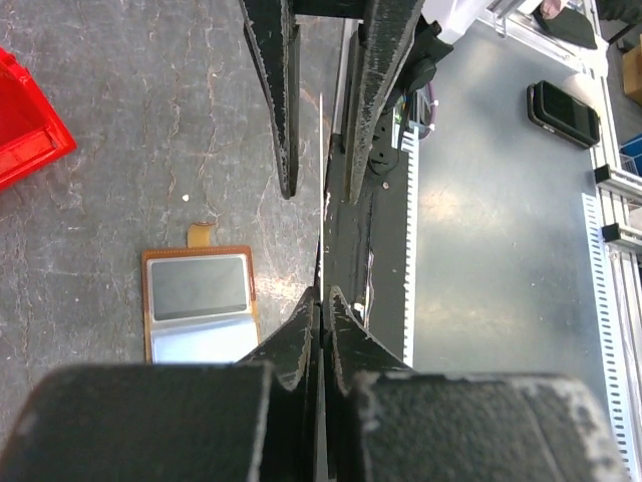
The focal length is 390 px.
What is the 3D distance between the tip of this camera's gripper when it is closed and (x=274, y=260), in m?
0.28

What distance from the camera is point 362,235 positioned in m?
0.48

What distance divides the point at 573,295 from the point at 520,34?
0.49 m

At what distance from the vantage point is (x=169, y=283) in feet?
1.21

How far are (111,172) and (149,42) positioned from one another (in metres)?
0.16

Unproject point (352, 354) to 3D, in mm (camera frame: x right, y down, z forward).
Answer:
(5, 23, 81)

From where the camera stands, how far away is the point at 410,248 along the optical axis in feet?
1.63

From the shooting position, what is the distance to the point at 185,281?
37.4cm

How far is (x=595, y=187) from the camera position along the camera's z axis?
2.258 ft

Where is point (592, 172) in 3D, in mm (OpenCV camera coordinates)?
(476, -125, 697)

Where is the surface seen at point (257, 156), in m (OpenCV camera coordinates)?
(-0.080, -0.098, 0.450)

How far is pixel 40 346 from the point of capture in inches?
12.72

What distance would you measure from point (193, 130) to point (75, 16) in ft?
0.54

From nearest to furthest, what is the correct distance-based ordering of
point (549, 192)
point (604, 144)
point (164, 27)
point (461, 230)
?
point (164, 27) < point (461, 230) < point (549, 192) < point (604, 144)

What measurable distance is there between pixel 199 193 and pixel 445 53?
302 millimetres

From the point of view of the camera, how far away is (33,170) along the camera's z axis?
333 mm

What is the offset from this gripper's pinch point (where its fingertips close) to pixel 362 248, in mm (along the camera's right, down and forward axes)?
(45, -12, 321)

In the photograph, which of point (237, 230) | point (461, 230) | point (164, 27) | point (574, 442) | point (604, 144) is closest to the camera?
point (574, 442)

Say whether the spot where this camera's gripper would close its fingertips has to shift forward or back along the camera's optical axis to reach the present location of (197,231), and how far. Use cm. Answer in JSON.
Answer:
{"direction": "forward", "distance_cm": 24.9}

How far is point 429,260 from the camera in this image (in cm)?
50.4

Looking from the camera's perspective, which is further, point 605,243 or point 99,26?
point 605,243

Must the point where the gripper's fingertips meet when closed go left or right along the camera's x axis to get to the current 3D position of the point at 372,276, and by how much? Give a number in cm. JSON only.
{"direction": "right", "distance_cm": 5.6}

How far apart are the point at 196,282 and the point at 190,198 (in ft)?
0.30

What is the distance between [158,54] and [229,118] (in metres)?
0.10

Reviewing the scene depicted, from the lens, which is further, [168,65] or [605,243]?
[605,243]

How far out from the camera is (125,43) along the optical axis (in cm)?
42.3

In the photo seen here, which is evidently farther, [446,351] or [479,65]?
[479,65]
